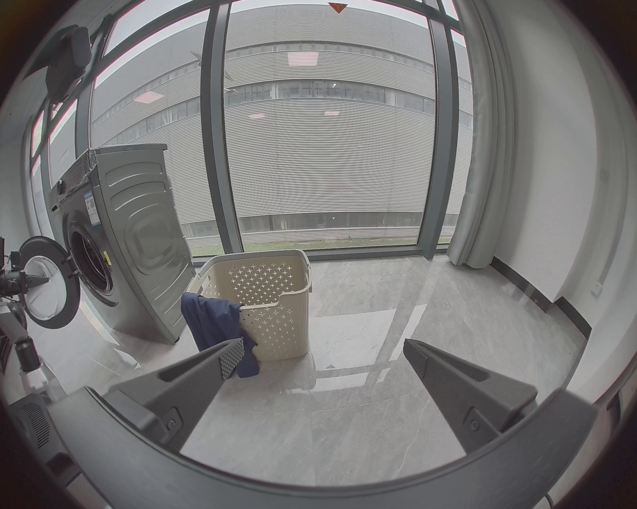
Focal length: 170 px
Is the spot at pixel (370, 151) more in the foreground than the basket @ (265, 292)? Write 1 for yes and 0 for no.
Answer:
0
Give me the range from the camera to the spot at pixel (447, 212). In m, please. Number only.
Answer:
1.185
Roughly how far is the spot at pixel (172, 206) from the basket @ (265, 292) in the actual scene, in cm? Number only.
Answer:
60.3
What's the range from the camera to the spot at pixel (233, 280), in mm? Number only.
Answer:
667
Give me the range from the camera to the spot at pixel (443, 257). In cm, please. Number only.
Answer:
127.8
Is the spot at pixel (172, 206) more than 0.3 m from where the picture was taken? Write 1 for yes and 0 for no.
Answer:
1
